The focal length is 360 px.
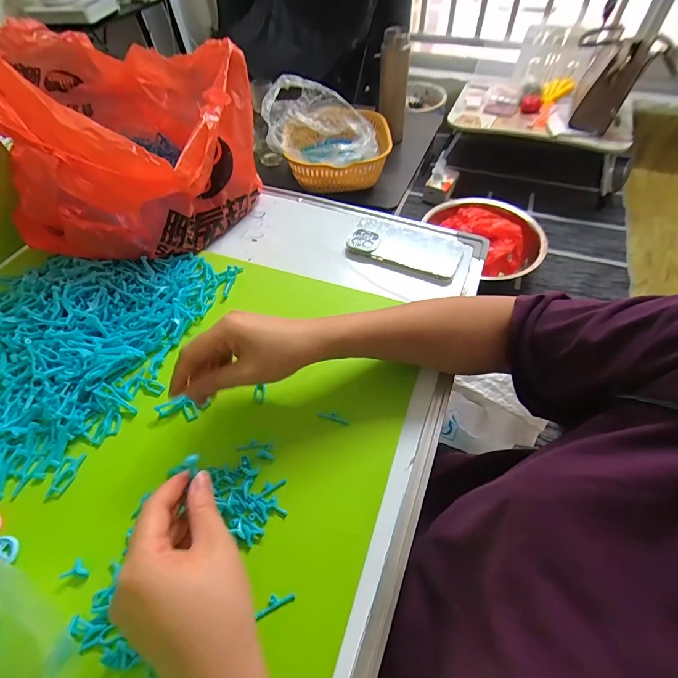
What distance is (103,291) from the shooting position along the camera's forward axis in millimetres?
449

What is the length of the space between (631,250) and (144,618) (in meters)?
1.485

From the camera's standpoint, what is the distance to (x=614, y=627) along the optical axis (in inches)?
6.97

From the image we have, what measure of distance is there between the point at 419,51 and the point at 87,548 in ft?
5.672

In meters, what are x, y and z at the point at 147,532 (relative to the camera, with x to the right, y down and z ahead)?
(-0.123, 0.124, 0.232)

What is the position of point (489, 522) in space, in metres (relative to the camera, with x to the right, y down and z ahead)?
(0.111, 0.136, 0.267)

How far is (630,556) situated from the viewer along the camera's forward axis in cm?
18.8

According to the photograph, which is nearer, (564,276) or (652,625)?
(652,625)

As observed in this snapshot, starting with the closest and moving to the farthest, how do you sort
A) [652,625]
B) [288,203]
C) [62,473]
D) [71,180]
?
[652,625], [62,473], [71,180], [288,203]

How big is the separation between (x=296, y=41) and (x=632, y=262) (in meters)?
1.325

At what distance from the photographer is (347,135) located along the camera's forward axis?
78.5 cm

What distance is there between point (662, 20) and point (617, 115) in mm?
1033

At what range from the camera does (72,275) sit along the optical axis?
1.513 feet

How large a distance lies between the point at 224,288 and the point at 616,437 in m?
0.433

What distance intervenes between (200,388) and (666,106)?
5.788 ft

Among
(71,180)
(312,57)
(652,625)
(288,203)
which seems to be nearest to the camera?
(652,625)

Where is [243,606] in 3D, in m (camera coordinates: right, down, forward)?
(-0.058, 0.162, 0.219)

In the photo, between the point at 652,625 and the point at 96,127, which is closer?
the point at 652,625

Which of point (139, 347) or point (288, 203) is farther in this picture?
point (288, 203)

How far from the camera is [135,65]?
0.523m

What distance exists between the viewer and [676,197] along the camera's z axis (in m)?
1.292

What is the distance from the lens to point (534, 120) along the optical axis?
1221 millimetres

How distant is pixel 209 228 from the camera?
0.520 metres
